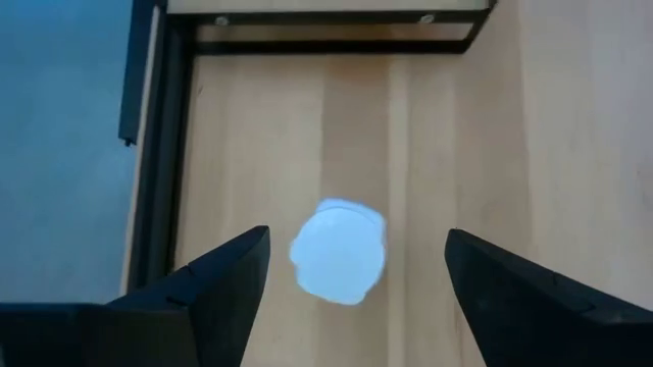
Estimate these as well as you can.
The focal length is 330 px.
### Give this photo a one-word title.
Gripper

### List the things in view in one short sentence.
A pale, rounded object, a wooden surface, a black frame, two dark gripper fingers and a blue-grey area are in view.

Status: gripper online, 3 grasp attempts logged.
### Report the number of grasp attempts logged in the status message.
The status message logs 3 grasp attempts.

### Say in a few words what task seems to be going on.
Picking up a small object

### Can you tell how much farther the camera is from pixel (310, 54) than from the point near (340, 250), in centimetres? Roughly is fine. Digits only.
10

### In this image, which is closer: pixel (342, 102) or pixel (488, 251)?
pixel (488, 251)

